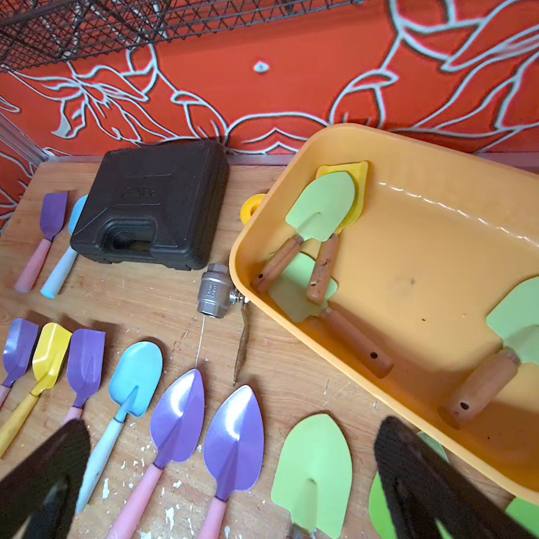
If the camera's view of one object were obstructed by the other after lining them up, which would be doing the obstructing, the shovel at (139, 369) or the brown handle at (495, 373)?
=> The brown handle.
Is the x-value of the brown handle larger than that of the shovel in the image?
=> Yes.
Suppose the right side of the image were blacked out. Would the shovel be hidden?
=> No.
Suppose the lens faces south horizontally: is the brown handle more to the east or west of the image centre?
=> West.
